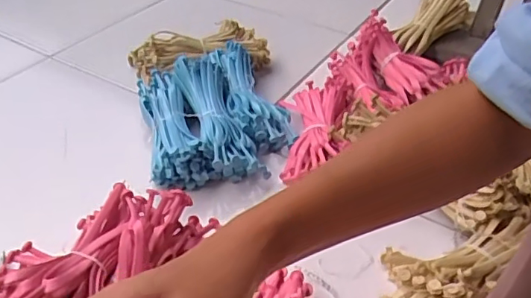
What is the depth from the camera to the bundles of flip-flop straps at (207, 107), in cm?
78.0
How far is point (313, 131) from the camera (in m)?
0.730
